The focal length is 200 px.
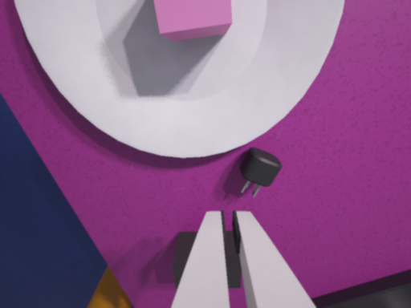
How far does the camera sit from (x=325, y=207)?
0.227 m

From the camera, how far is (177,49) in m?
0.162

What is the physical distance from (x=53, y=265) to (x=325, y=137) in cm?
165.1

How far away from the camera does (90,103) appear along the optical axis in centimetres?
16.7

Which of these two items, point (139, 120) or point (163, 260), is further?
point (163, 260)

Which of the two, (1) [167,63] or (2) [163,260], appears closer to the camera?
(1) [167,63]

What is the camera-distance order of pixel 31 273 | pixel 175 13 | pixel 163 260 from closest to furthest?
pixel 175 13 → pixel 163 260 → pixel 31 273

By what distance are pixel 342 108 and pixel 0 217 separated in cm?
159.6

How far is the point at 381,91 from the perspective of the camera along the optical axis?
0.176m

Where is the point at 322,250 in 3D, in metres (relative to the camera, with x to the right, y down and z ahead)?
(0.148, 0.122, 0.254)

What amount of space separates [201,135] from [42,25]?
0.141 metres

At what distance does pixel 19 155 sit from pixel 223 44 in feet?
3.924

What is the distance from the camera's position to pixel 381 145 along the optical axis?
0.645 ft

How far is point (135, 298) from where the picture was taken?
29.8cm

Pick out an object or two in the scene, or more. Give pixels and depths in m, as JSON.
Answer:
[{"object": "plate", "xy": [181, 75], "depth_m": 0.170}, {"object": "charger", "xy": [259, 169], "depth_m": 0.177}]

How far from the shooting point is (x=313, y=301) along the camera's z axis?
0.946ft

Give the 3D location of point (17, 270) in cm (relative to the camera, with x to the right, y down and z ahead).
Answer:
(-118.5, 73.0, 127.3)

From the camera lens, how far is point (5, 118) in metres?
0.879
